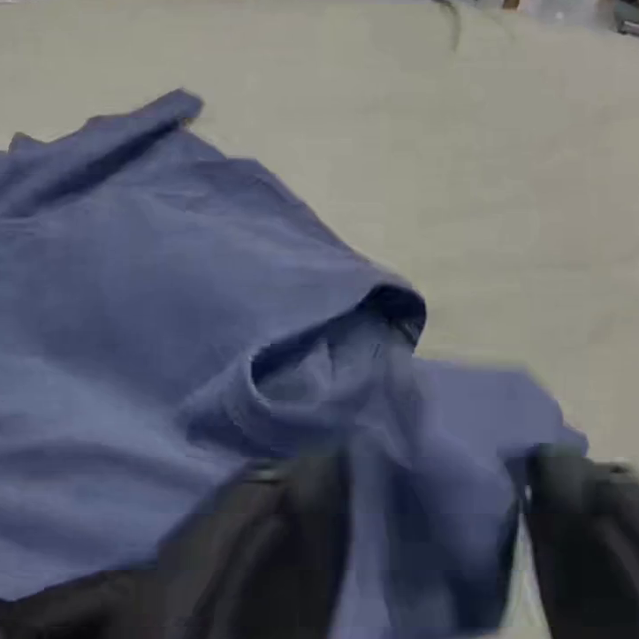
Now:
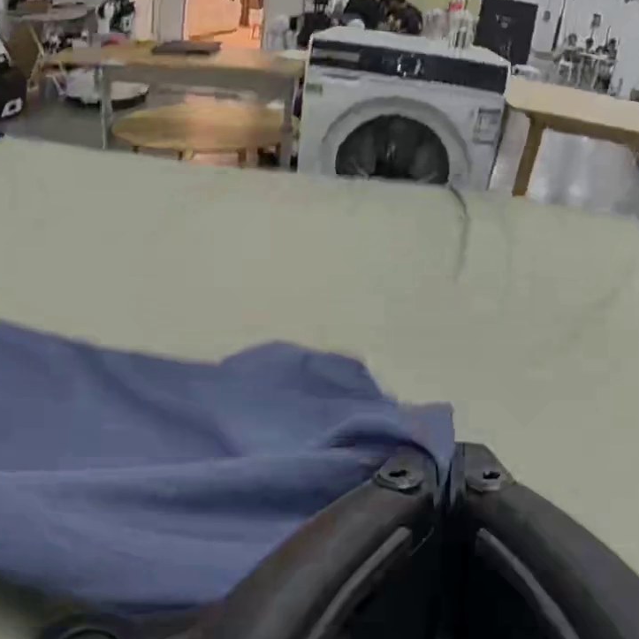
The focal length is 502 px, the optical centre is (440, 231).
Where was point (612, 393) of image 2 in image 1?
out of view
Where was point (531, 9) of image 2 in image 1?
out of view
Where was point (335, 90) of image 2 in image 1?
out of view
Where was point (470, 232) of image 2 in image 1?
[462, 31]
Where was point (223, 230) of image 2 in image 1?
[165, 33]
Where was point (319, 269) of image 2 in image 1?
[282, 55]
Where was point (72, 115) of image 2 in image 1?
hidden
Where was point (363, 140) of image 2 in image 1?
out of view
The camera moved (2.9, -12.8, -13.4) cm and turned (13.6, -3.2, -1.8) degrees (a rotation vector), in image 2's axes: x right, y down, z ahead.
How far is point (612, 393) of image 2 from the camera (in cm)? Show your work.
In image 1: out of view, so can't triangulate
Depth by eye ≈ 55.5 cm
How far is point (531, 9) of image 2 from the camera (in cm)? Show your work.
In image 1: out of view, so can't triangulate
Depth by eye ≈ 718.9 cm
